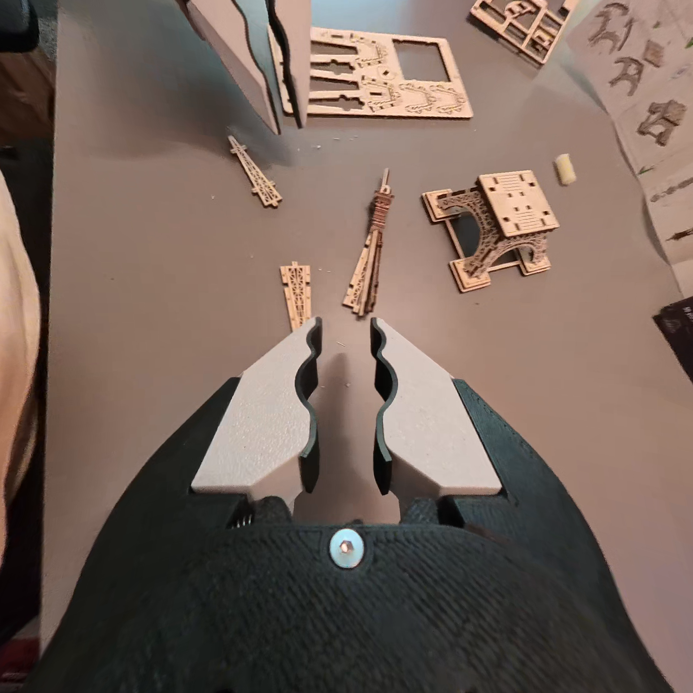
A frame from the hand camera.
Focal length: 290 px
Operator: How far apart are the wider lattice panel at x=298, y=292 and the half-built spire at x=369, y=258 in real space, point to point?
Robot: I'd say 2 in.
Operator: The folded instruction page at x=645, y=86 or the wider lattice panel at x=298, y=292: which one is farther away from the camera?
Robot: Farther: the folded instruction page
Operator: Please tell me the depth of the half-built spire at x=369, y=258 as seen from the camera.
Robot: Somewhere near 8 in.
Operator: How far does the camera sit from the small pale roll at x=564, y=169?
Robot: Roughly 10 in from the viewpoint.
